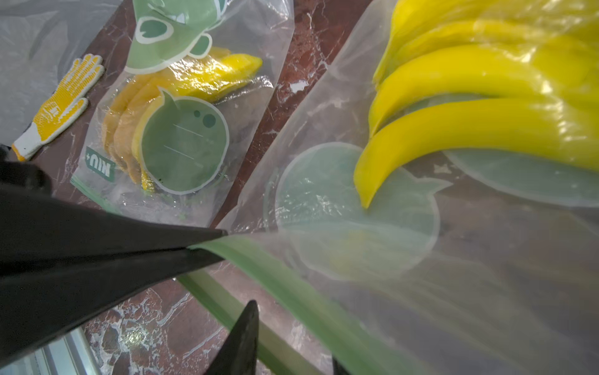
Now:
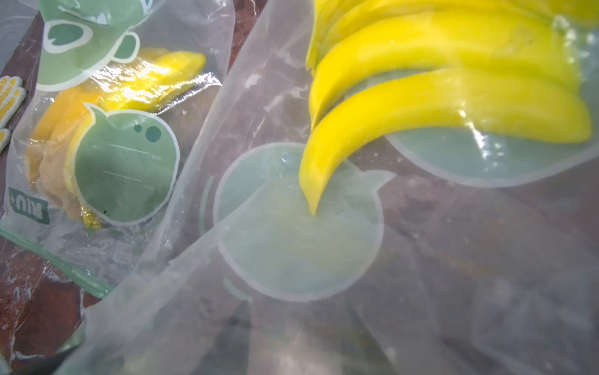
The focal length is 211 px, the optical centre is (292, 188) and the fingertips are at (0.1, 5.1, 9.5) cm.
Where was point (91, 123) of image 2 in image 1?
[161, 104]
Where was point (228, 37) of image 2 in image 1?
[284, 46]
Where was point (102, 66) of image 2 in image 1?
[179, 59]
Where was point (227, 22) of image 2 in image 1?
[286, 34]
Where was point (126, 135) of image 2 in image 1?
[187, 118]
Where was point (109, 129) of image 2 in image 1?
[175, 111]
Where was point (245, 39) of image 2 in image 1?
[298, 49]
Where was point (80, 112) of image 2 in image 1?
[154, 93]
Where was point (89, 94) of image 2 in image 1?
[164, 80]
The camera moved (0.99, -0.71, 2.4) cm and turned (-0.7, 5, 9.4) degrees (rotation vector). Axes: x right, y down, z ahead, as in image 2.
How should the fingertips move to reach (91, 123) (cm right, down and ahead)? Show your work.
Match in image 1: (161, 104)
Lens distortion: small
With the camera's turn undone = (161, 104) rotated by (0.7, -5, -9.4) degrees = (120, 121)
Parallax in x = 120 - 91 = 29 px
Pixels from centre = 120 - 292 = -172 px
Depth = (focal length · move right - pixels from centre · move ahead) / parallax = (211 · 0.99 - (-172) · 2.4) / 29 = (208.89 - (-412.8)) / 29 = 621.69 / 29 = 21.4 cm
Right of the camera ≈ -20.5 cm
Down from the camera ≈ -6.2 cm
From the fingertips = (right, down, depth) - fingertips = (-20.5, -6.2, 21.4) - (0.1, 5.1, 9.5) = (-20.6, -11.3, 11.9) cm
Would closing now pinch that exact spot? no
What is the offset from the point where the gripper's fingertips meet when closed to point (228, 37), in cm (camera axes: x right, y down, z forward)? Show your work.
Match in image 1: (284, 46)
Lens distortion: small, but non-square pixels can throw off triangulation
Depth ≈ 20.4 cm
Right of the camera ≈ -6.2 cm
Down from the camera ≈ -13.7 cm
From the fingertips = (right, down, depth) - fingertips = (-6.2, -13.7, 20.4) - (0.1, 5.1, 9.5) = (-6.3, -18.8, 10.9) cm
Would closing now pinch that exact spot? no
